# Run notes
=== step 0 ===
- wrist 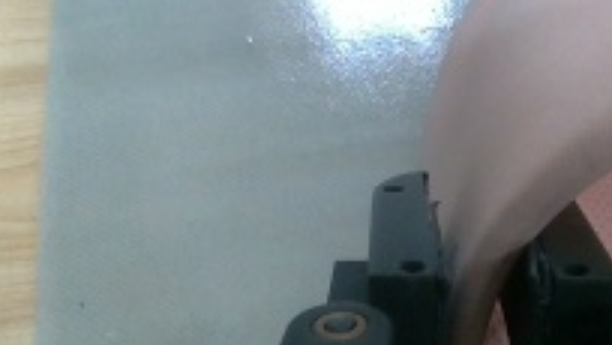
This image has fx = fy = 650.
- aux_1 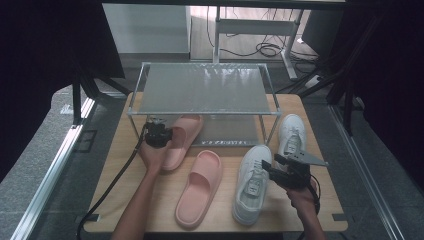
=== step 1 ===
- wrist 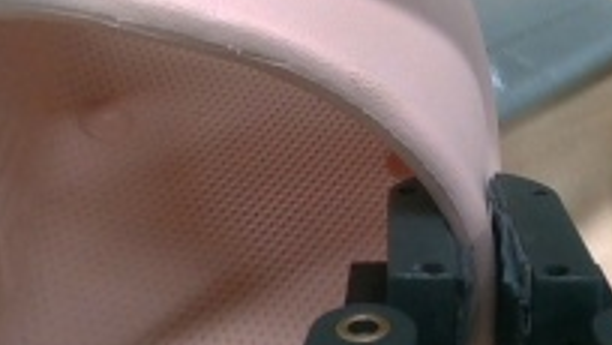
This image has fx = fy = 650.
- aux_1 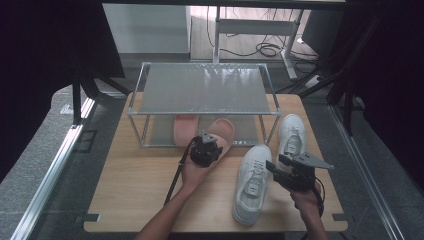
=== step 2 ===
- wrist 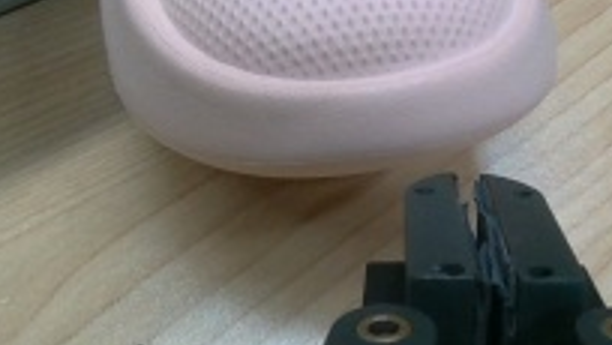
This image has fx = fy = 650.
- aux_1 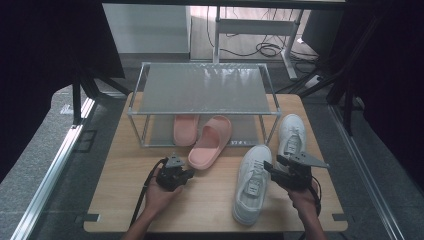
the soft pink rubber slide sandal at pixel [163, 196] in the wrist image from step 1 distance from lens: 0.174 m
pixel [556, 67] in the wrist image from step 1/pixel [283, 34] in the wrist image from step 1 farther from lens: Pixel [556, 67] in the wrist image from step 1
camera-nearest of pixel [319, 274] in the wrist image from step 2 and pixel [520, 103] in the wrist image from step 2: Pixel [520, 103] in the wrist image from step 2
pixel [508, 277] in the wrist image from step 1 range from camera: 0.086 m
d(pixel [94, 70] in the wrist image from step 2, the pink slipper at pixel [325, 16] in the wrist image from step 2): 0.082 m
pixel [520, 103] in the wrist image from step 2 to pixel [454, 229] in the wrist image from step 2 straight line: 0.036 m
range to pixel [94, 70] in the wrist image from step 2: 0.170 m
